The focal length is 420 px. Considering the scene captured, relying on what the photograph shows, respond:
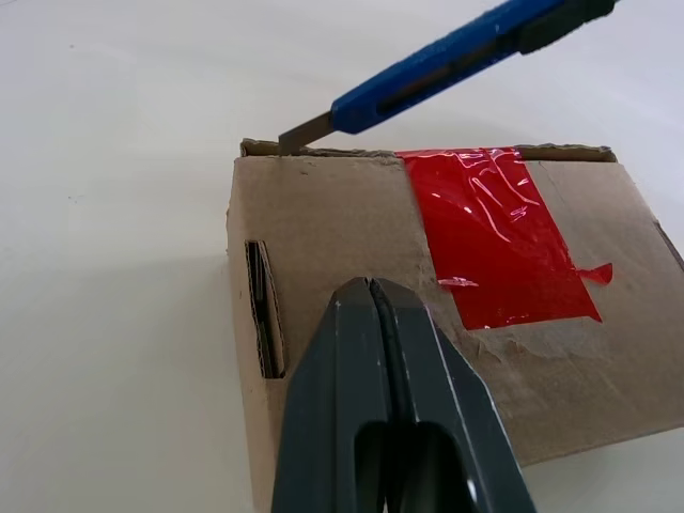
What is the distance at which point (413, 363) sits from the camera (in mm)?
64

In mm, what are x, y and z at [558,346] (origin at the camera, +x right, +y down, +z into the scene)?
(55, 23, 106)

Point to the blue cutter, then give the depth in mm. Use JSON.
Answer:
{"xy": [448, 61], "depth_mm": 95}

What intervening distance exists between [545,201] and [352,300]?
0.081m

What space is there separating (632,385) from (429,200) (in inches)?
2.81

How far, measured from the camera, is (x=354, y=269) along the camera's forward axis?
4.11 inches

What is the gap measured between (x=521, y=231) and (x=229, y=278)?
9.4 cm

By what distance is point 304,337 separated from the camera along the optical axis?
3.72 inches

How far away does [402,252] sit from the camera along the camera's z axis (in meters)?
0.110

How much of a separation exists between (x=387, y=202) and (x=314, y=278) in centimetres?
3.2

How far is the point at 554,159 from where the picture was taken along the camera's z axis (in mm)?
143

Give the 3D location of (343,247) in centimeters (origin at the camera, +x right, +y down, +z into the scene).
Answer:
(0.0, -0.3, 10.7)

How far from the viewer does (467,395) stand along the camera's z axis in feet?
0.201

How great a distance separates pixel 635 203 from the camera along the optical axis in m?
0.139

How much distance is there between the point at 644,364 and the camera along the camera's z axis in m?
0.110

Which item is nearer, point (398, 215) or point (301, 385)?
point (301, 385)

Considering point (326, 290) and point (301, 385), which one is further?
point (326, 290)
